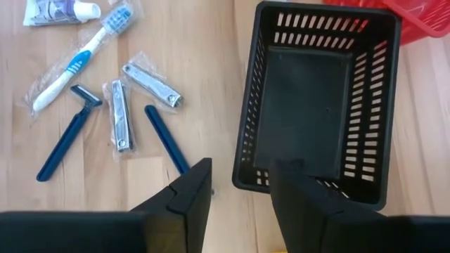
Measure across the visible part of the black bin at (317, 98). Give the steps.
True size ≈ 11.1 cm
Opposite edges: (245, 91), (393, 111)
Size in pixels = √((393 - 245)² + (111 - 91)²) = 149 px
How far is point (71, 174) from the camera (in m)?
0.253
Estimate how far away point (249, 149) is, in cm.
20.2
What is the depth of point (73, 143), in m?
0.256
